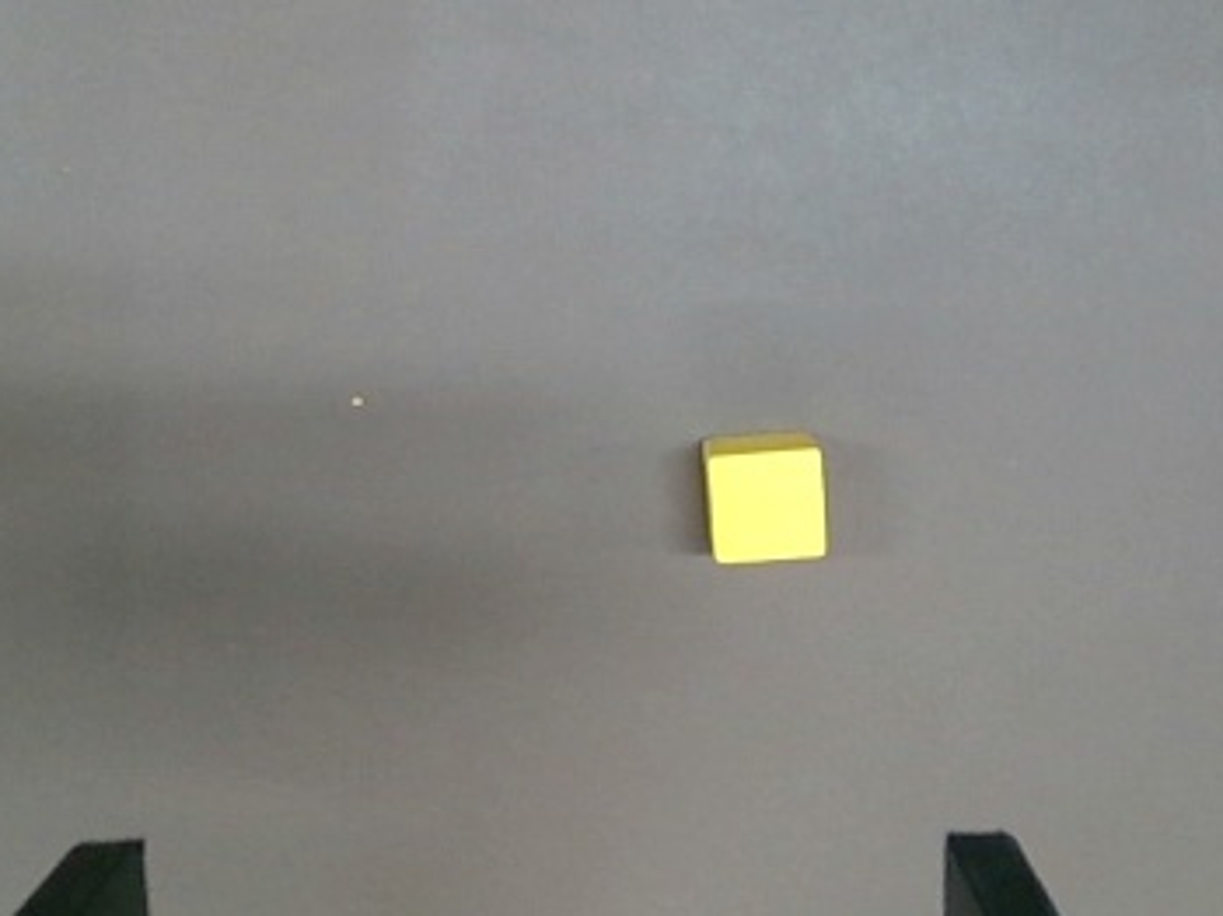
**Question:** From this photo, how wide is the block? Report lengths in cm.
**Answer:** ~5.5 centimeters

